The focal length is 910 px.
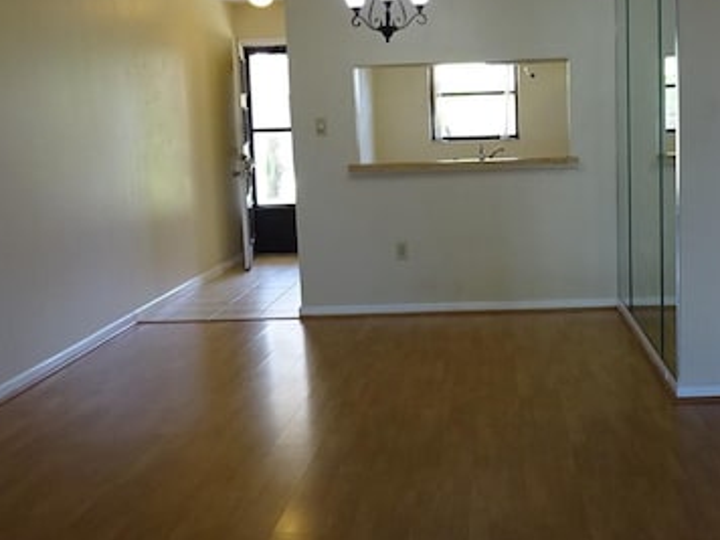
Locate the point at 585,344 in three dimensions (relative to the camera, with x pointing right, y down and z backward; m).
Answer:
(1.22, 0.40, -4.84)

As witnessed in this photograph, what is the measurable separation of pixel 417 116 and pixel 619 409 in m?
4.50

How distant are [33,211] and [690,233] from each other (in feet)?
10.4

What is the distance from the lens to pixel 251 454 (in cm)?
355

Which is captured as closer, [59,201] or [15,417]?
[15,417]

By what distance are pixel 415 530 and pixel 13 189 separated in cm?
279

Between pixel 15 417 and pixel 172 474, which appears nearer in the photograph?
pixel 172 474

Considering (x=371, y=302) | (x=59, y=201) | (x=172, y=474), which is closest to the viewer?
(x=172, y=474)

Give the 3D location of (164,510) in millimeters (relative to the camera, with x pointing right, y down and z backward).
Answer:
(-629, 782, -3086)

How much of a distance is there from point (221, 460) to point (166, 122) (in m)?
3.72

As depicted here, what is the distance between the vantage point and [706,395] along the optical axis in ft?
12.5

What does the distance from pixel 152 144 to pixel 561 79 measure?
339 centimetres

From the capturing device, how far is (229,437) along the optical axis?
3.75 metres

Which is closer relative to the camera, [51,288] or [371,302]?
[51,288]

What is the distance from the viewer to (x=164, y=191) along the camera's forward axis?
6.60m

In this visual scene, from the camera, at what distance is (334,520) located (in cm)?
290

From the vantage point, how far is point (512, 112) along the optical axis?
25.3 feet

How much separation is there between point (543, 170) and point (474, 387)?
1941 millimetres

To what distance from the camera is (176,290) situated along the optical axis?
6854mm

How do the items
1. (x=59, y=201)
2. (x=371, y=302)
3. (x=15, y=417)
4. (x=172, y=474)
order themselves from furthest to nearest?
1. (x=371, y=302)
2. (x=59, y=201)
3. (x=15, y=417)
4. (x=172, y=474)

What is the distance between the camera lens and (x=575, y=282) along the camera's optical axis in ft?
18.7

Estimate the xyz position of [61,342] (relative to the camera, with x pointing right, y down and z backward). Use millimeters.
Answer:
(-1579, 384, -5073)

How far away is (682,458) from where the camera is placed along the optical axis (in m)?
3.22
